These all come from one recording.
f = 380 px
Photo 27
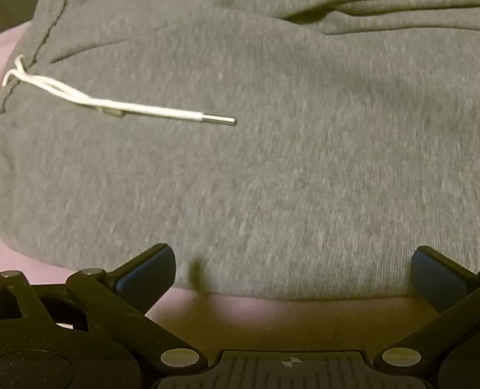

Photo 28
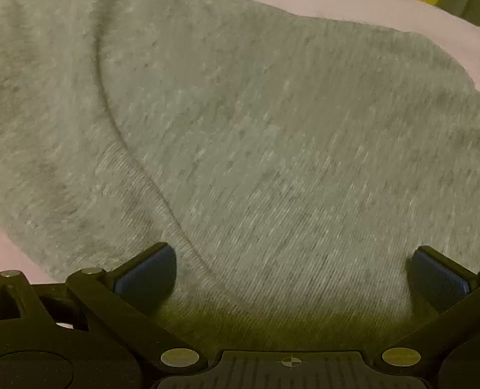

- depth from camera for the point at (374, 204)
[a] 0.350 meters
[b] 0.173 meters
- b
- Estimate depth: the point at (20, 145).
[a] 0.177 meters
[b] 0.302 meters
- a
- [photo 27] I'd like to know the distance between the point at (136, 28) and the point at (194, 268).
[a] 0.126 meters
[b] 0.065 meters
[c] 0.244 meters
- c
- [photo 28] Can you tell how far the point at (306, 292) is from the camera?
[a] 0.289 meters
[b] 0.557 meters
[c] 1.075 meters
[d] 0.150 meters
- d
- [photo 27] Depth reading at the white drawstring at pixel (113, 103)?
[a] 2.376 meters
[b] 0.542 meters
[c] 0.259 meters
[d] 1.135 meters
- c
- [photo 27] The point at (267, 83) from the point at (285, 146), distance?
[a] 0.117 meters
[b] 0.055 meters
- b
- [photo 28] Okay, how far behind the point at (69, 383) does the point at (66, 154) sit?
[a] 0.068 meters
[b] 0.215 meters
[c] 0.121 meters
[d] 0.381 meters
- c
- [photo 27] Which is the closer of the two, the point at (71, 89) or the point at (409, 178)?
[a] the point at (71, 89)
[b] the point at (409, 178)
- b
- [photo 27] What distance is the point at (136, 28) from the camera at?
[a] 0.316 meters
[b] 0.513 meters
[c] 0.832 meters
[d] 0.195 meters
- a
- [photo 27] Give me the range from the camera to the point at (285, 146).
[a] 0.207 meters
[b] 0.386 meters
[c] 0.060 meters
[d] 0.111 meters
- a
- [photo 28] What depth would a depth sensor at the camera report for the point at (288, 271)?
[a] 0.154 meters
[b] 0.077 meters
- a
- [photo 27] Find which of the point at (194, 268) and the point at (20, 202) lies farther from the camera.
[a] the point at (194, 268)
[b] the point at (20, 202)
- b
